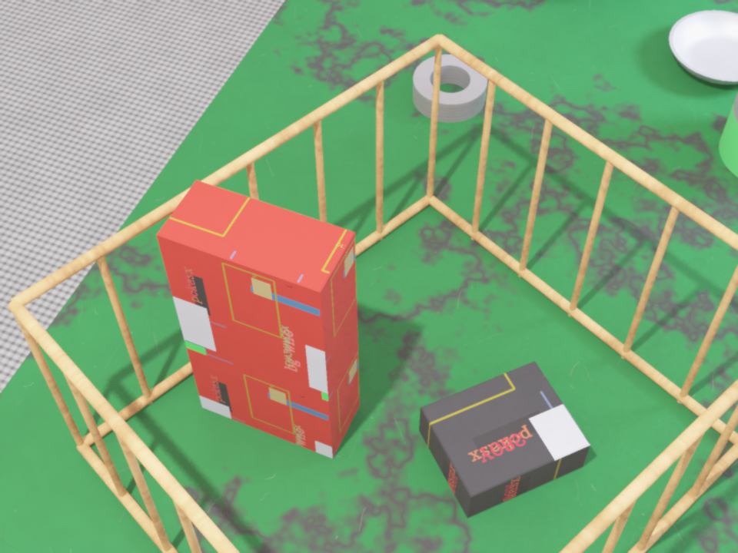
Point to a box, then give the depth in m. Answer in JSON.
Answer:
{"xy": [502, 438], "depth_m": 0.604}

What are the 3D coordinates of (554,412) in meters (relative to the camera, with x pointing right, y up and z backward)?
(0.111, -0.081, -0.614)

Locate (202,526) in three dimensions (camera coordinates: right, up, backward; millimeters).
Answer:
(-71, -107, -439)

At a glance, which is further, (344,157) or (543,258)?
(344,157)

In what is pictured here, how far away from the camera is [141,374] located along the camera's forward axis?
0.626 metres

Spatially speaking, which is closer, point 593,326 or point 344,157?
point 593,326

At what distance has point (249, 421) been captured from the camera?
0.638m

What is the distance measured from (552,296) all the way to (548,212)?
0.081m

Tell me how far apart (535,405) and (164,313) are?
0.256 m

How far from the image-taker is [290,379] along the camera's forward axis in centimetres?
57.3

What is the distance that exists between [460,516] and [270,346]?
6.22 inches

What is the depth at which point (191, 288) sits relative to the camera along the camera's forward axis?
0.542m

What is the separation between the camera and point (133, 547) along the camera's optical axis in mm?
596

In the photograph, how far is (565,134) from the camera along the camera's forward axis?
79.7 cm

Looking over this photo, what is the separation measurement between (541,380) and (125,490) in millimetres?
258

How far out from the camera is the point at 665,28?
0.873 metres

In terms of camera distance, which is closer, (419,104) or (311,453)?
(311,453)

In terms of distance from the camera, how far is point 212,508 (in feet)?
2.003
